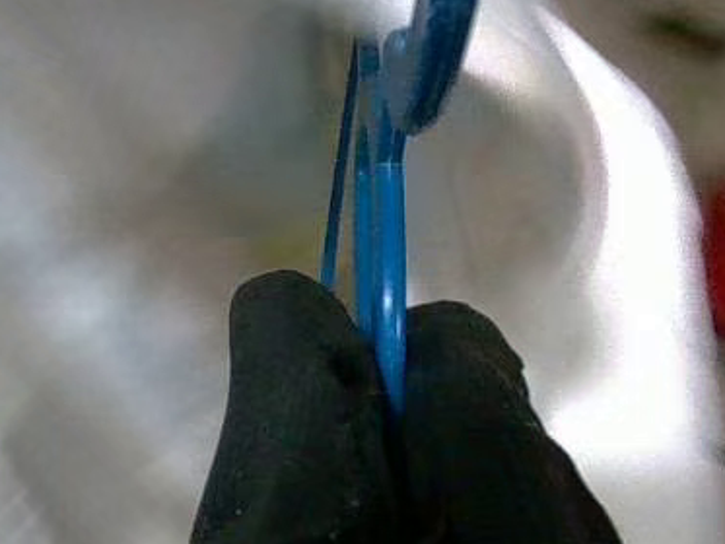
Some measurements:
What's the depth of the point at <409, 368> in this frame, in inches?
I'd estimate 2.9 in.

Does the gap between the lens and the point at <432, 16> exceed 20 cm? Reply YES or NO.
NO.

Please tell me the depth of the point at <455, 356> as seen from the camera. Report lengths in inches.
I'd say 2.9 in.

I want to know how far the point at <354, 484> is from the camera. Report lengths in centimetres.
Around 6.2 cm.

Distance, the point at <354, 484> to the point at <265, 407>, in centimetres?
Around 1.2 cm, point to point.

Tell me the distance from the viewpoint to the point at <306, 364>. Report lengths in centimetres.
Around 7.2 cm.

